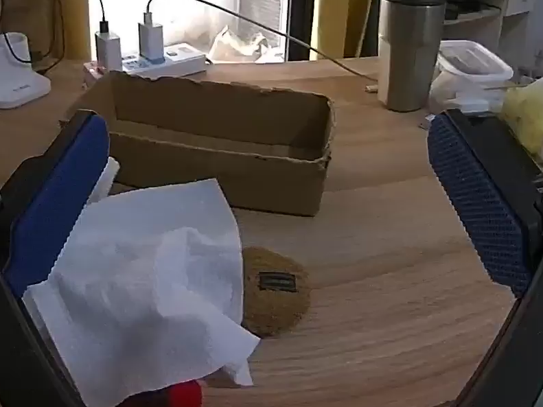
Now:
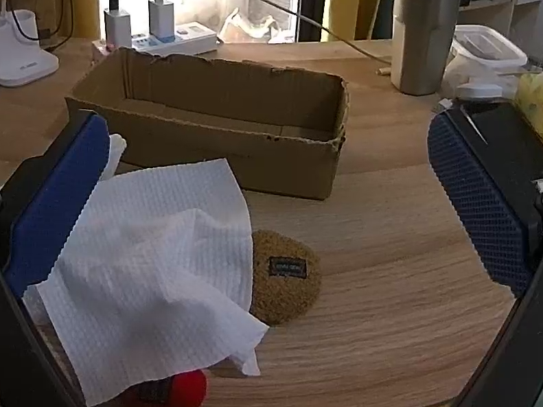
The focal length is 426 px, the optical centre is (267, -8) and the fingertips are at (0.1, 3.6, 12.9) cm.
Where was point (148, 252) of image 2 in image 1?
[143, 268]
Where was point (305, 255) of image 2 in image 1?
[295, 270]
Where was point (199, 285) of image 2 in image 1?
[192, 299]
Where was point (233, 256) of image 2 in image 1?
[225, 272]
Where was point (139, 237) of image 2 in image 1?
[134, 254]
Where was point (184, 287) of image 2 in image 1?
[178, 302]
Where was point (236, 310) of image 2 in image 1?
[228, 323]
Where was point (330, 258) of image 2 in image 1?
[319, 272]
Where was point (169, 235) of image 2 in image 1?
[162, 252]
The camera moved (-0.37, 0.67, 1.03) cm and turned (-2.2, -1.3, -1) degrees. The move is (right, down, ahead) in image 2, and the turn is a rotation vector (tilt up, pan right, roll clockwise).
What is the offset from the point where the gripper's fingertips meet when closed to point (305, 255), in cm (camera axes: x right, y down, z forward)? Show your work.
Same point in image 1: (295, 270)
Lens distortion: too large to triangulate
Depth by eye ≈ 24.7 cm
Right of the camera ≈ 2.6 cm
Down from the camera ≈ 17.8 cm
Offset = (right, down, depth) − fingertips = (2.6, 17.8, 24.7) − (0.1, 3.6, 12.9) = (2.5, 14.2, 11.8) cm
Between the fingers? no
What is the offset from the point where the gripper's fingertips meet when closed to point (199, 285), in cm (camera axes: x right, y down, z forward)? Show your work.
Same point in image 1: (192, 299)
Lens distortion: too large to triangulate
Depth by eye ≈ 19.9 cm
Right of the camera ≈ -3.9 cm
Down from the camera ≈ 16.7 cm
Offset = (right, down, depth) − fingertips = (-3.9, 16.7, 19.9) − (0.1, 3.6, 12.9) = (-4.0, 13.1, 7.0) cm
Between the fingers? no
